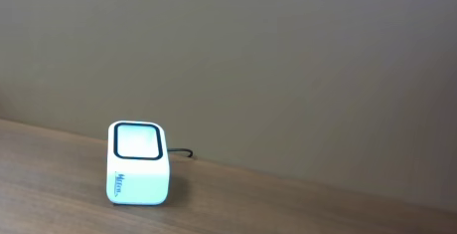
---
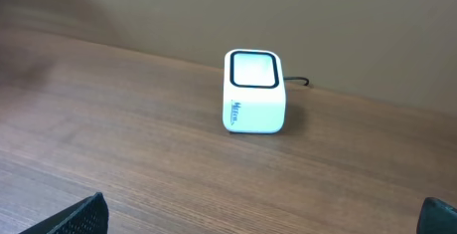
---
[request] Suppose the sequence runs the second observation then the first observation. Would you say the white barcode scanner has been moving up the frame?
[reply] no
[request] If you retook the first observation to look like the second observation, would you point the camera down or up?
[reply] down
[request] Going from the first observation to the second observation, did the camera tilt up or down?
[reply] down
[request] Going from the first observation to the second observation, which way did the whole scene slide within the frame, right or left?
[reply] right
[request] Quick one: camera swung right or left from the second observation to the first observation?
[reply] right
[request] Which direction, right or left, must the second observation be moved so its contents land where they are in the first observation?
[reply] left
